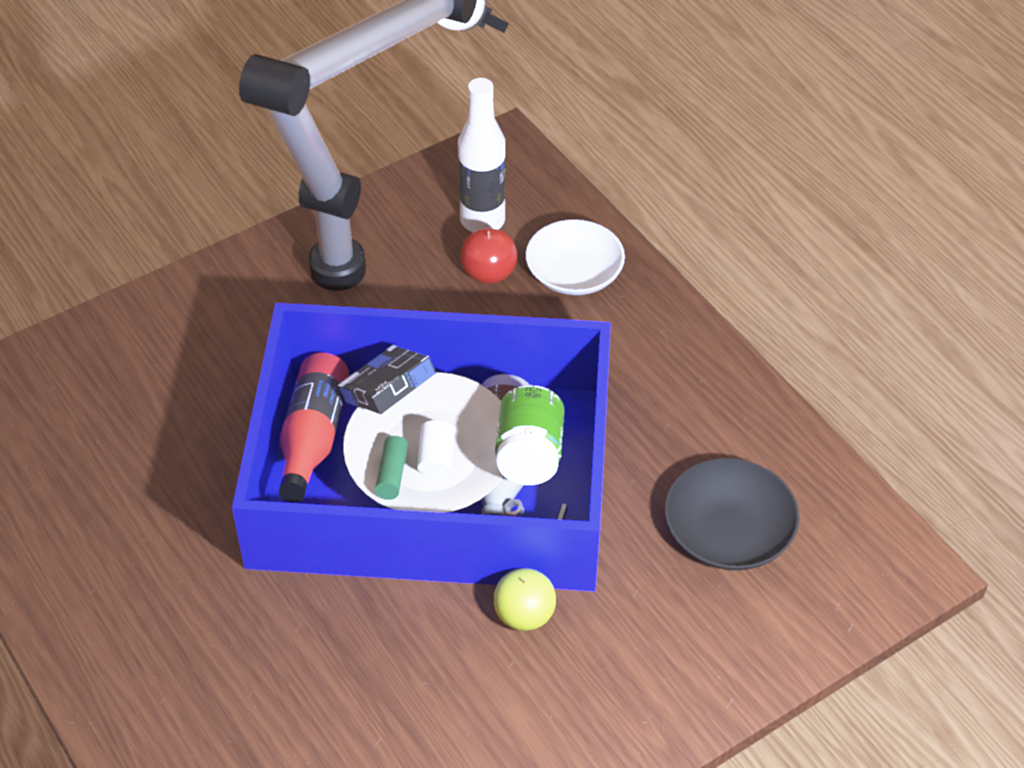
the spot at (546, 528) camera distance: 6.3 feet
viewer distance to the nut at (512, 504): 6.7 feet
camera proximity the bowl at (732, 514) vs the spot at (21, 37): the bowl at (732, 514)
range the spot at (546, 528) to the plate at (407, 421): 0.8 feet
camera-to-bottle at (310, 421) distance: 6.7 feet
